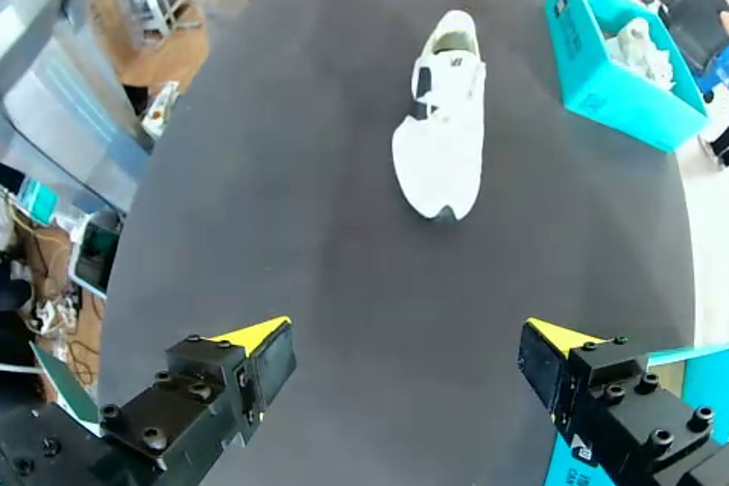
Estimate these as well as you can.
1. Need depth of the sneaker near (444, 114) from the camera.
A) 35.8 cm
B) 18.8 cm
A)
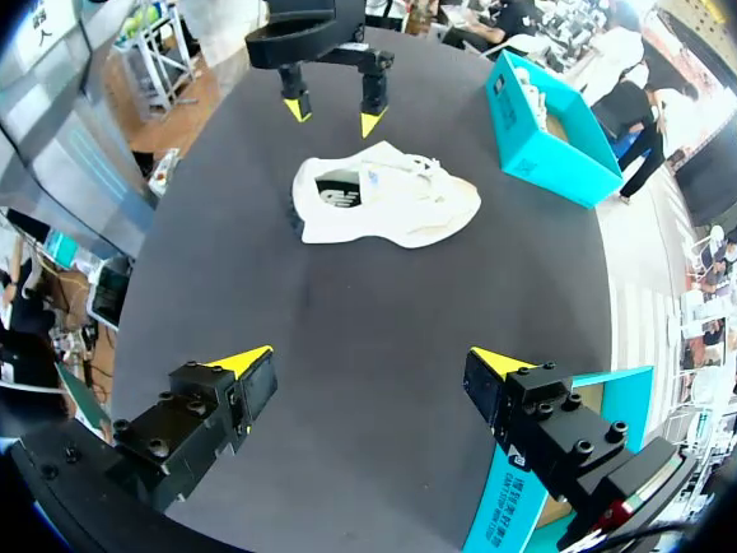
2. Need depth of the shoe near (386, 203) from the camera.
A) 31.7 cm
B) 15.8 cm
A)
